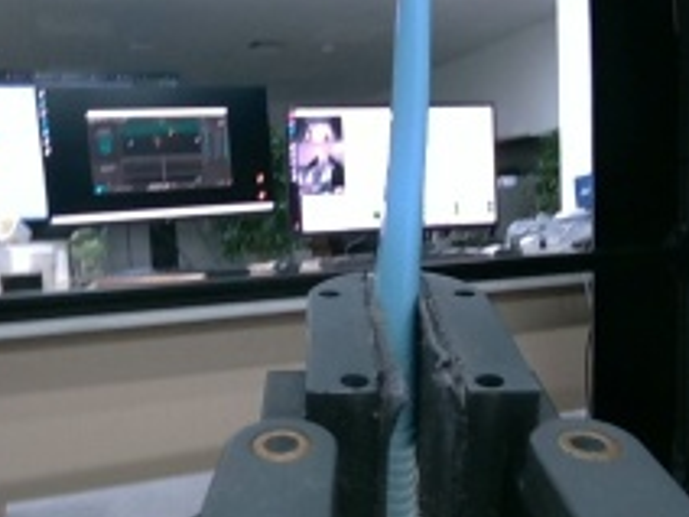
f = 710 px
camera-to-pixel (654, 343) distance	139 cm
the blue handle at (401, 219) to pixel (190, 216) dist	186 cm
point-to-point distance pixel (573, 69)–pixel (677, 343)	135 cm
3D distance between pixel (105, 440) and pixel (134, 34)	435 cm
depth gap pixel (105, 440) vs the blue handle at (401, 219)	138 cm
